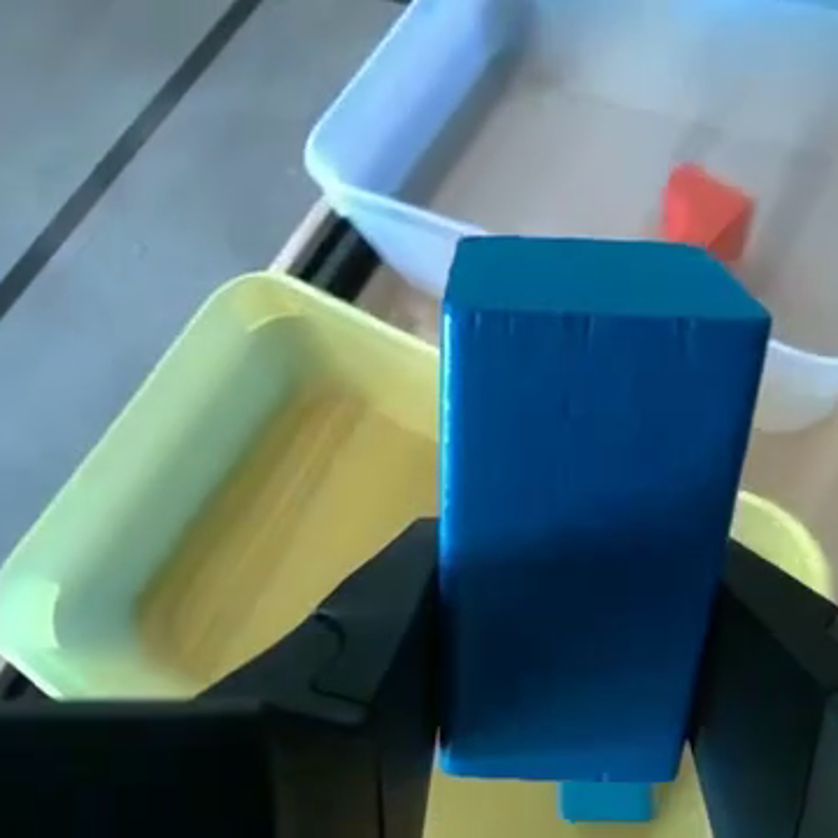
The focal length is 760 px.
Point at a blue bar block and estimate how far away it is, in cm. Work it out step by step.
Location: (599, 466)
Edges: (440, 523), (728, 536)
Size in pixels = sqrt((728 - 440)^2 + (536 - 523)^2) = 288 px
Physical size ≈ 2.8 cm
Depth = focal length * physical size / size in pixels = 760 * 2.8 / 288 = 7.4 cm
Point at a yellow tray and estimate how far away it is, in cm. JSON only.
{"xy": [157, 536], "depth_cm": 24.7}
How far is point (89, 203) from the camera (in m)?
1.608
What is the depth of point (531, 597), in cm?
7.7
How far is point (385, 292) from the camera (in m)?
0.294
